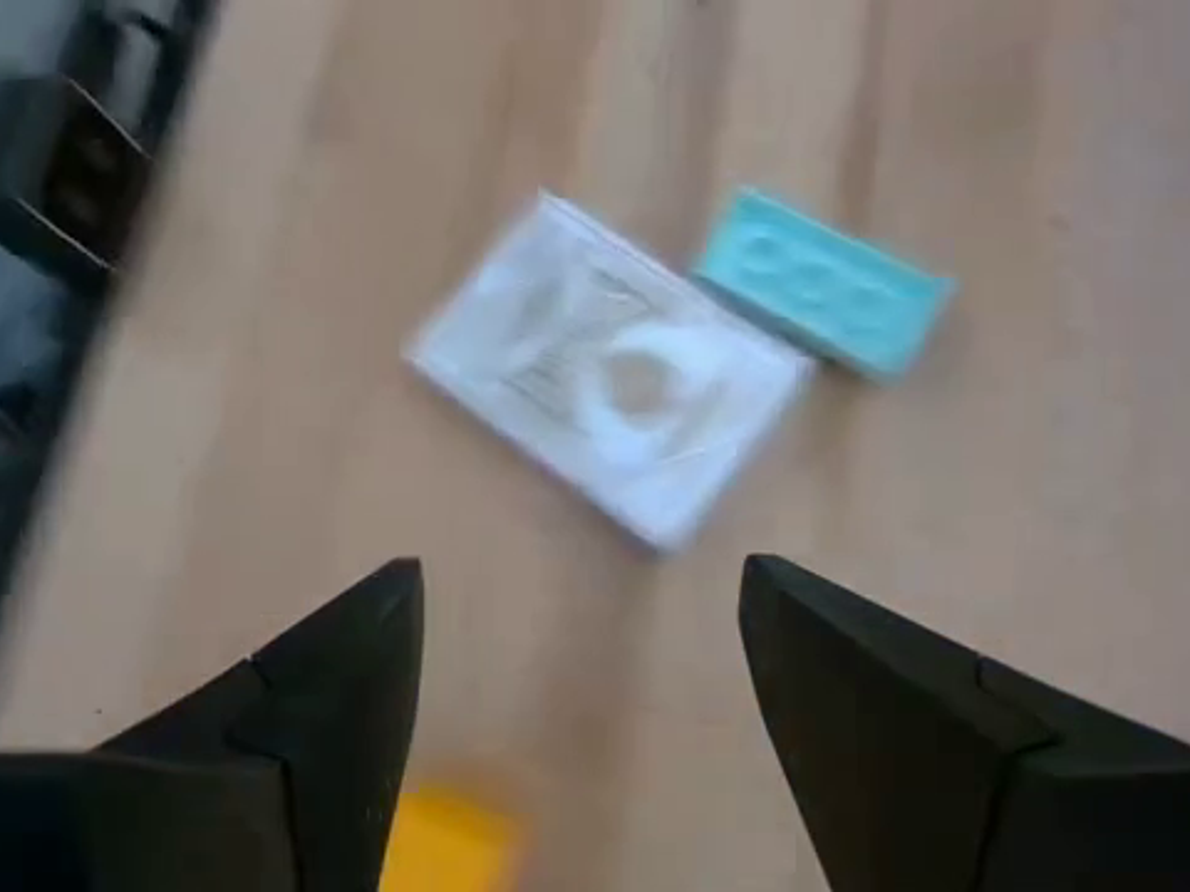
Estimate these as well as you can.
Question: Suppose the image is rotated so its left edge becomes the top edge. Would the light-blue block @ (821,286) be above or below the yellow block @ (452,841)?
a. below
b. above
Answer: a

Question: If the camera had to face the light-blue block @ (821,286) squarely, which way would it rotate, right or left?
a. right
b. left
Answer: a

